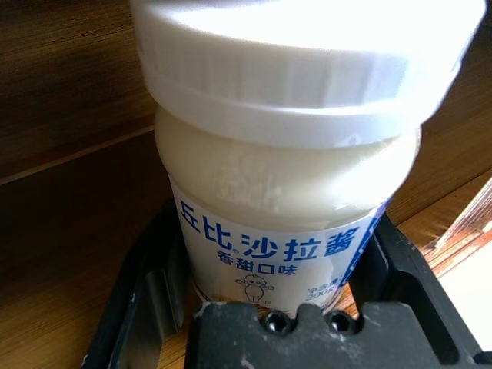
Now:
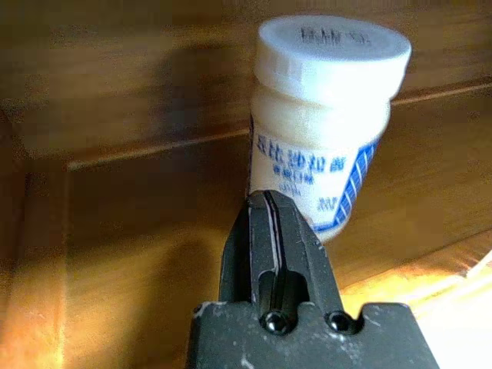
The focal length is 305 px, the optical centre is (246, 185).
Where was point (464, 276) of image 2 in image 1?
[433, 248]
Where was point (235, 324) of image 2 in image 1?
on the gripper
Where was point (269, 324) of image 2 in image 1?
on the gripper
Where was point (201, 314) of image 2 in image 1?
on the gripper
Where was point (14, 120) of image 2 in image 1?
out of view
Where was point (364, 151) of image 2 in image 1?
moved
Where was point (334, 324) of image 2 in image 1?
on the gripper
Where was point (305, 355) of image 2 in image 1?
on the gripper
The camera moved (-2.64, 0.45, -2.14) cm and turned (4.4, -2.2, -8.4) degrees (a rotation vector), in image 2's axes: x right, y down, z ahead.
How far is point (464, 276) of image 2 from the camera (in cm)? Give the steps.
In image 1: (433, 248)
Lens distortion: small
With the camera's turn undone = (433, 248) rotated by (-4.4, 2.2, 8.4) degrees = (440, 304)
Parallax in y = 304 - 276 = 28 px
Pixels from centre = 304 - 185 = 119 px
Depth = (focal length * move down - pixels from centre * move ahead) / parallax = (305 * 0.45 - 119 * (-2.14)) / 28 = (137.25 - (-254.66)) / 28 = 391.91 / 28 = 14.0 cm
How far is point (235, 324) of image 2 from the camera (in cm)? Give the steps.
In image 1: it moves with the camera, so can't triangulate
Depth by eye: about 5.7 cm
